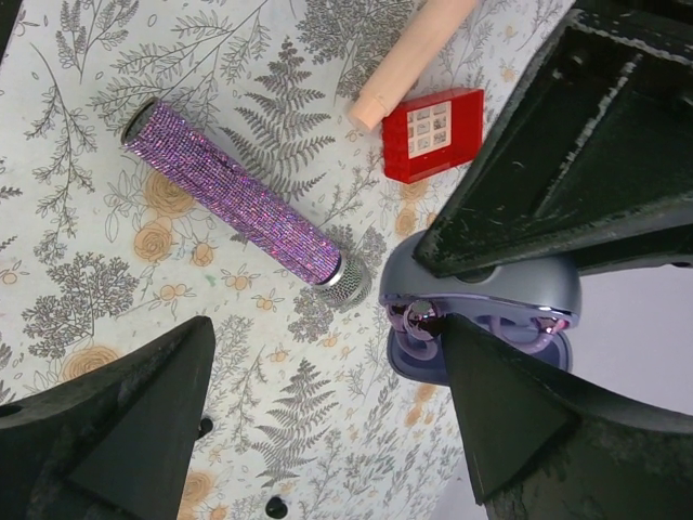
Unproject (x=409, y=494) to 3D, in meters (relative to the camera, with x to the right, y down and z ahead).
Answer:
(0.094, 0.347, 0.691)

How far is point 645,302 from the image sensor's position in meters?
0.644

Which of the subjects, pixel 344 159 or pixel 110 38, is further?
pixel 344 159

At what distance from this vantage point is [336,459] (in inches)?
21.80

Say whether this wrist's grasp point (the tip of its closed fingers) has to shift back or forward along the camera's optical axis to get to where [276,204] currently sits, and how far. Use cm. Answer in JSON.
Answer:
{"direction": "forward", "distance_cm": 19.2}

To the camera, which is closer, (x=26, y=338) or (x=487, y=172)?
(x=487, y=172)

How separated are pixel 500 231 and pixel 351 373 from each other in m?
0.398

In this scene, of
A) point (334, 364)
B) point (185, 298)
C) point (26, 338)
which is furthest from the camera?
point (334, 364)

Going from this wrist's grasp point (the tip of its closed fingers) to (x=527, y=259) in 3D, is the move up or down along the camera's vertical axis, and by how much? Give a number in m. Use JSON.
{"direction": "up", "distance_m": 0.020}

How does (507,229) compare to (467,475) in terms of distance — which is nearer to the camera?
(507,229)

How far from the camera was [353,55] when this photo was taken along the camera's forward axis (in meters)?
0.377

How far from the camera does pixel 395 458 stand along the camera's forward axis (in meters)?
0.631

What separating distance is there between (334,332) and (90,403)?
1.321 ft

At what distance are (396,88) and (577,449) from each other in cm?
35.0

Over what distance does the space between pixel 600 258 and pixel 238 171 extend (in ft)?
0.753

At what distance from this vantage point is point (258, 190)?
0.328m

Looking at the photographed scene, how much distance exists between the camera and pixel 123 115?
11.50 inches

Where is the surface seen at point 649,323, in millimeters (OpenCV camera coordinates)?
(404, 85, 635)

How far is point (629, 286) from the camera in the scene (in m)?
0.662

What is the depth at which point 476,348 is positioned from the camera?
0.374ft

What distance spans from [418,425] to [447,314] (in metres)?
0.536

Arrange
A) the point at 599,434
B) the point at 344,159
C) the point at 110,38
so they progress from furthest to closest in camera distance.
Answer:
the point at 344,159 → the point at 110,38 → the point at 599,434

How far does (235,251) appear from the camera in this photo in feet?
1.228

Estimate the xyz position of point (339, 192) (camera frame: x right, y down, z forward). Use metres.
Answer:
(-0.007, -0.060, 0.417)

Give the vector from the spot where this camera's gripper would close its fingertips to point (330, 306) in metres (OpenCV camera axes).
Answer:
(-0.009, 0.025, 0.310)

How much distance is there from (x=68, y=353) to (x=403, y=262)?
0.280m

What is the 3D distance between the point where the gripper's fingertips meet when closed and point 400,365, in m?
0.040
